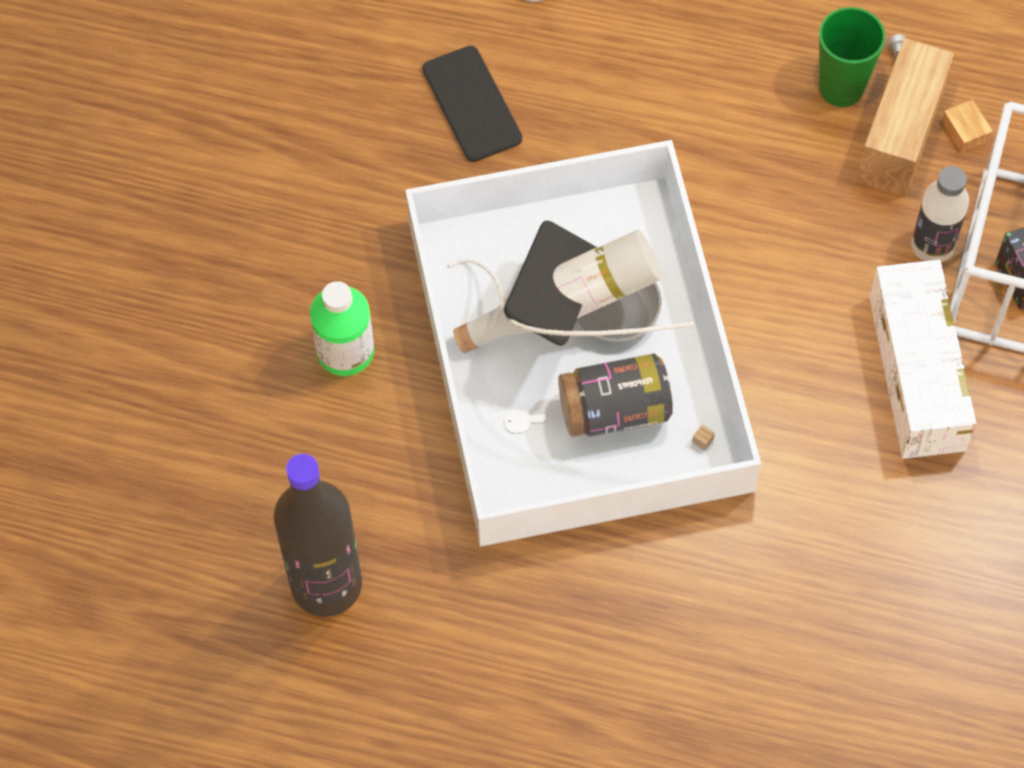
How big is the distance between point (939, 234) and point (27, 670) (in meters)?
1.082

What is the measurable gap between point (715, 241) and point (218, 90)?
0.603m

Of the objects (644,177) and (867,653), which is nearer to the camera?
(867,653)

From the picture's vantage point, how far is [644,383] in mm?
2670

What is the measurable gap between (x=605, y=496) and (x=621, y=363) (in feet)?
0.505

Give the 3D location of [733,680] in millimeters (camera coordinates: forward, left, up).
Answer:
(2608, -229, -306)

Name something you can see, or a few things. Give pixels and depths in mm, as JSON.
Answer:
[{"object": "box", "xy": [922, 359], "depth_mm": 2684}, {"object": "cup", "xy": [848, 54], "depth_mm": 2898}]

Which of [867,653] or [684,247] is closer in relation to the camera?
[867,653]

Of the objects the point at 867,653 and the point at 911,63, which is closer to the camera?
the point at 867,653

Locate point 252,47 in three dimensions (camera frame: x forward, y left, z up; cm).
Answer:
(294.7, 30.3, 39.3)

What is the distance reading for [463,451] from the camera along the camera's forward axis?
8.678 feet

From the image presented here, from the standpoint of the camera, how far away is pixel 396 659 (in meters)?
2.621

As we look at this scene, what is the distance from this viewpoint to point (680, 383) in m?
2.751

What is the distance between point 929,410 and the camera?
265.8 cm

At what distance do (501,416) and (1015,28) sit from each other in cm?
77.9

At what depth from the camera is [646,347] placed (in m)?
2.771

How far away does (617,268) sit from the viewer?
268.2 cm

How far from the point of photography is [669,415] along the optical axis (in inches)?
105.84
